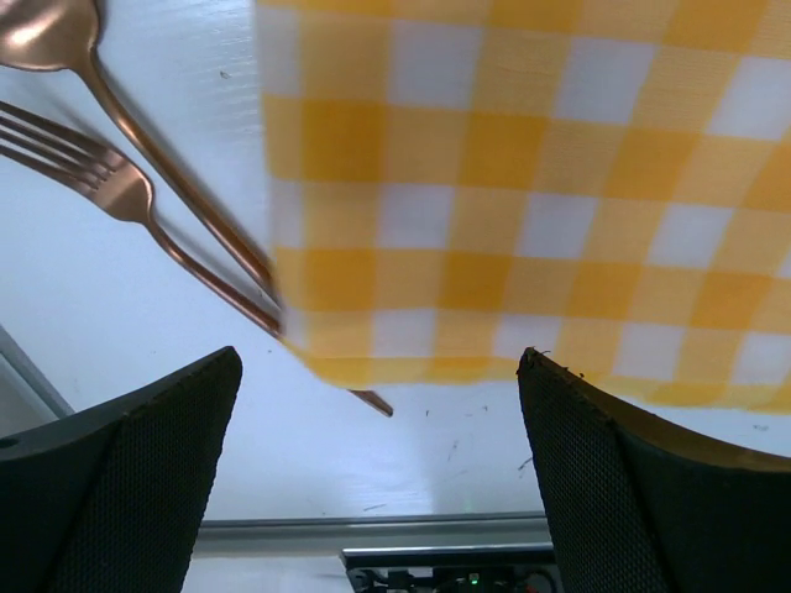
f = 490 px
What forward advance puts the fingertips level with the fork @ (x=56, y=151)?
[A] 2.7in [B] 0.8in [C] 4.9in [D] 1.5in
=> [A]
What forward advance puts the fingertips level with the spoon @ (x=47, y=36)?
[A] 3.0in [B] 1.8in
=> [A]
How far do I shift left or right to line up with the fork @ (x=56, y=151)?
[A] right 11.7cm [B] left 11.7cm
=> [B]
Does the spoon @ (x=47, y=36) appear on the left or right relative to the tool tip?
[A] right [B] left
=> [B]
